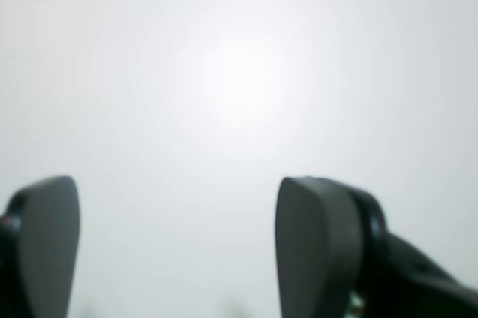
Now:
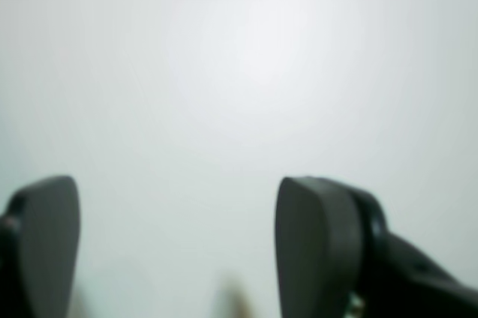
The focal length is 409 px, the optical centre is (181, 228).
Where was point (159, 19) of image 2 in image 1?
[110, 143]
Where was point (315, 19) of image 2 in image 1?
[247, 134]
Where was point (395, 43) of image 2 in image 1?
[319, 149]
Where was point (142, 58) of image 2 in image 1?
[98, 179]
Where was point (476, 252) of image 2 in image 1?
out of view
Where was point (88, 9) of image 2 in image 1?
[48, 139]
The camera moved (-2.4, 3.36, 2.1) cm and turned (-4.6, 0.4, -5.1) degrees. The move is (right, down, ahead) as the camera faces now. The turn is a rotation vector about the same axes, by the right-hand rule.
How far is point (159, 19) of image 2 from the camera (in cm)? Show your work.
Match in image 1: (110, 143)
Lens distortion: small
Corrected for the turn = (110, 143) rotated by (4.6, -0.4, 5.1) degrees = (115, 102)
Disparity in y = 102 - 19 = 83 px
Pixels from centre = 102 - 228 = -126 px
Depth = (focal length · move down - pixels from centre · move ahead) / disparity = (409 · 3.36 - (-126) · 2.1) / 83 = (1374.24 - (-264.6)) / 83 = 1638.84 / 83 = 19.7 cm
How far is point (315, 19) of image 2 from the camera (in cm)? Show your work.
Match in image 1: (247, 134)
Lens distortion: small
Corrected for the turn = (247, 134) rotated by (4.6, -0.4, 5.1) degrees = (255, 105)
Disparity in y = 105 - 19 = 86 px
Pixels from centre = 105 - 228 = -123 px
Depth = (focal length · move down - pixels from centre · move ahead) / disparity = (409 · 3.36 - (-123) · 2.1) / 86 = (1374.24 - (-258.3)) / 86 = 1632.54 / 86 = 19.0 cm
